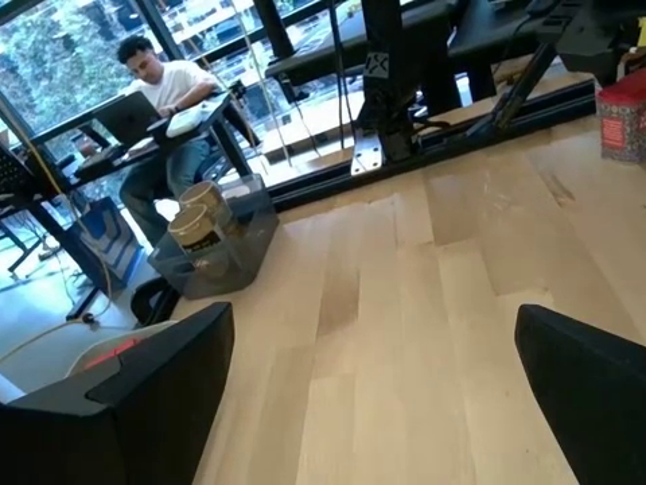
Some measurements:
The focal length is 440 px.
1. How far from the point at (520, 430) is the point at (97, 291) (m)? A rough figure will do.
approximately 3.06 m
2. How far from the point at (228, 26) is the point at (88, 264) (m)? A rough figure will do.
approximately 2.04 m
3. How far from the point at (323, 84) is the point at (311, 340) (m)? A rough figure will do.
approximately 0.80 m
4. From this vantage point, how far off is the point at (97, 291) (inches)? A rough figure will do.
approximately 113 in
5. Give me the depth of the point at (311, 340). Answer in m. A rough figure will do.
approximately 0.47 m
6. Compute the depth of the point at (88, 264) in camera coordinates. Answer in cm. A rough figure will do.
approximately 278 cm
